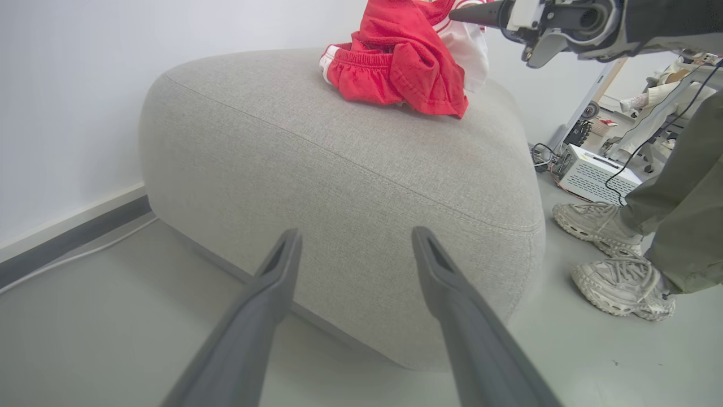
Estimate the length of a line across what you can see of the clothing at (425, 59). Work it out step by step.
Real size ≈ 22.3 cm
Edges: (319, 59), (487, 59)
Size in the image = 487 - 319 = 168 px
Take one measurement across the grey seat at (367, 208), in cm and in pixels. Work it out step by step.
Real size ≈ 52.2 cm
Edges: (140, 160), (545, 246)
Size in the image = sqrt((545 - 140)^2 + (246 - 160)^2) = 414 px
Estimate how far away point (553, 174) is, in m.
1.302
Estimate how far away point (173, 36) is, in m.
0.481
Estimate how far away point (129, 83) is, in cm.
45.7
